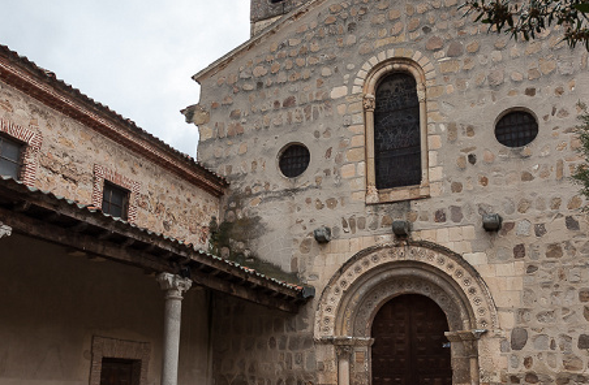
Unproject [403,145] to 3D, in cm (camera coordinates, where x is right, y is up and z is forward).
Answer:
(184, 80, 1126)

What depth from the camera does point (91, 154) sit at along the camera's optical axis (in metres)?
9.96

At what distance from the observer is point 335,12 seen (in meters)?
12.2

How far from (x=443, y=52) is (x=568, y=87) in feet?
6.91

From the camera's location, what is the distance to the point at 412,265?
34.6ft

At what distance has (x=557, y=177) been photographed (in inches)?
388

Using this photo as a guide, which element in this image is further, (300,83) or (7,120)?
(300,83)

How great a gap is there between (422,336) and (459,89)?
13.2ft

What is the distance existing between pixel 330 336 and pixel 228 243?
2716 mm

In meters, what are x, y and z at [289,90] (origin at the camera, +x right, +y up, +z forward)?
(-0.08, 1.89, 12.32)

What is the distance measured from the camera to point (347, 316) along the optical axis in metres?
10.8

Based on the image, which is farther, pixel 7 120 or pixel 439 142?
pixel 439 142

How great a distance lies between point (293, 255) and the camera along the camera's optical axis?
11436 mm

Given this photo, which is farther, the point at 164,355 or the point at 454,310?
the point at 454,310

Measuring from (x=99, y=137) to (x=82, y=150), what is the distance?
1.41 ft

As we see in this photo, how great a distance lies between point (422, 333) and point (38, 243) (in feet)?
19.3

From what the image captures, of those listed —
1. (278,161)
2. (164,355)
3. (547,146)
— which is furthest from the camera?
(278,161)

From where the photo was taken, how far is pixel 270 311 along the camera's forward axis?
11428 millimetres

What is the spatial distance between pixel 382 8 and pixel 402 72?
1.23m

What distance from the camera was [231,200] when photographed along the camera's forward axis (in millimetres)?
12444

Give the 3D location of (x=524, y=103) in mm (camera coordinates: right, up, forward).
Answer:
(3567, 1384, 10337)

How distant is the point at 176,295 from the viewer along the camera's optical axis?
8.27m

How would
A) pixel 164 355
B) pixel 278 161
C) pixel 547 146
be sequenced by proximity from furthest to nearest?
pixel 278 161 → pixel 547 146 → pixel 164 355
